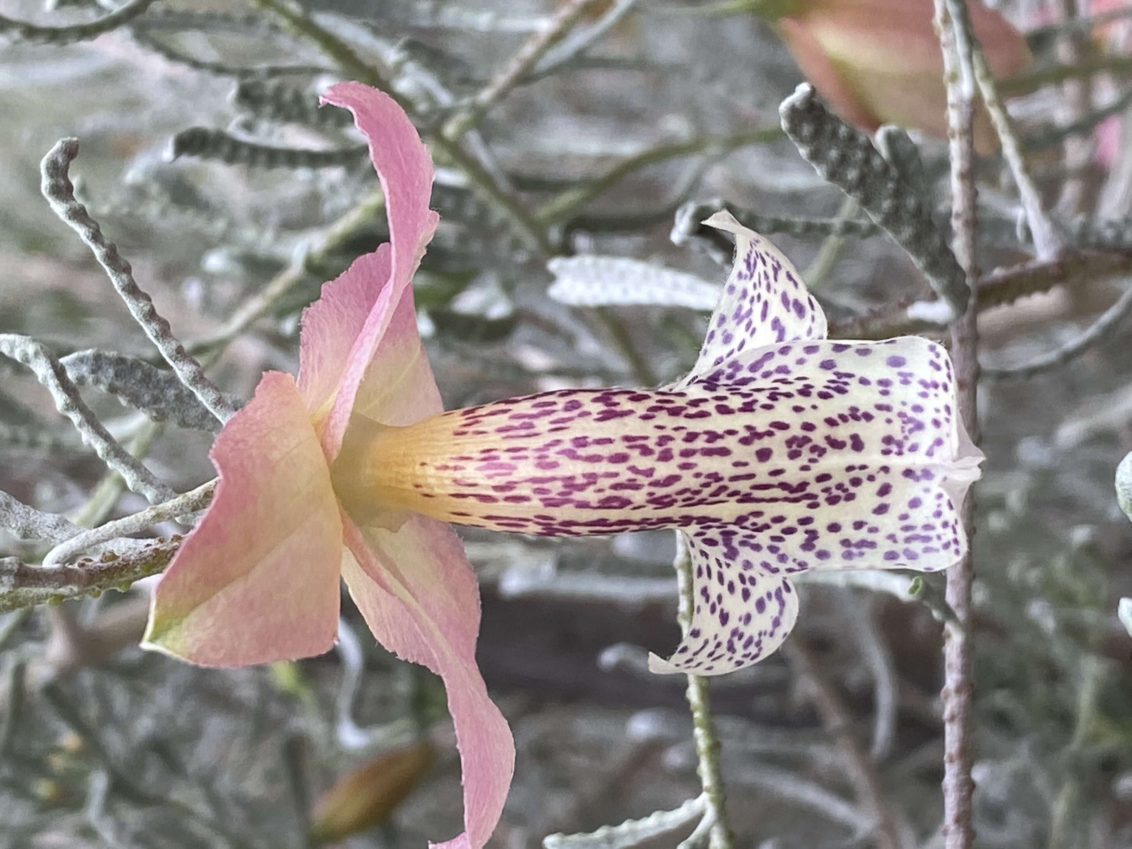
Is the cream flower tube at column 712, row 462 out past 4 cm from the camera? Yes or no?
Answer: yes
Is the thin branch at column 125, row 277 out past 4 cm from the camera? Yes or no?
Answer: yes
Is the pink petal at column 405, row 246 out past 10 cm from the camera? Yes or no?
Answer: no
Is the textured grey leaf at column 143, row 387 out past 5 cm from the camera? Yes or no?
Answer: yes
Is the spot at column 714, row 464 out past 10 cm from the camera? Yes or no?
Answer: no
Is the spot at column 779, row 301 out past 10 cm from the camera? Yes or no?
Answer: no
